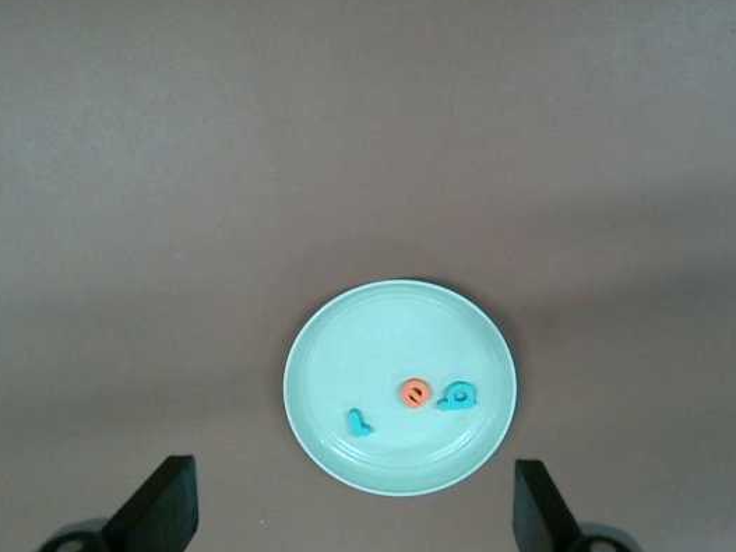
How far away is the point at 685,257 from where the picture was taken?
440 mm

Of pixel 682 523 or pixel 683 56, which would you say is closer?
pixel 683 56

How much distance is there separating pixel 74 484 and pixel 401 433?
317 millimetres

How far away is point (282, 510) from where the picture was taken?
20.46 inches

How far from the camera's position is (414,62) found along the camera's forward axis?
42.1 centimetres

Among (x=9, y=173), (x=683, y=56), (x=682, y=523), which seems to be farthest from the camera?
(x=682, y=523)

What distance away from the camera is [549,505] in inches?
4.72

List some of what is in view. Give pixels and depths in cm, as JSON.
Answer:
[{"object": "green plate", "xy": [365, 343], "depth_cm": 47.0}]

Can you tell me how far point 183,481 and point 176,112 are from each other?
0.367 meters

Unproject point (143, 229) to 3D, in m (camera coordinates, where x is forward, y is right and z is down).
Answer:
(0.466, -0.190, -0.039)

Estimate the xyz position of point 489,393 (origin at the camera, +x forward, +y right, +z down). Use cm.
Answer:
(46.7, 10.6, 10.2)

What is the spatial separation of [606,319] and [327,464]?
0.276 m

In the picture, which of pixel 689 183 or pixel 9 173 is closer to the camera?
pixel 689 183

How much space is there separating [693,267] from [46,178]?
0.548 m

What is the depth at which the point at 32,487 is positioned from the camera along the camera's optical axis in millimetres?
530

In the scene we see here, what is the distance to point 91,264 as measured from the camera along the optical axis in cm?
47.6

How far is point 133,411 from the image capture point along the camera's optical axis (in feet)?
1.657

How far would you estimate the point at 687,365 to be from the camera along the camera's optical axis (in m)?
0.460
